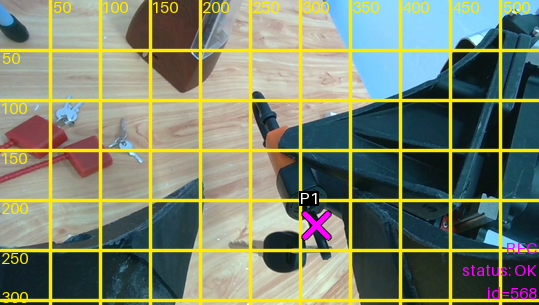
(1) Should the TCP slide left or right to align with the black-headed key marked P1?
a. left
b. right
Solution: b. right
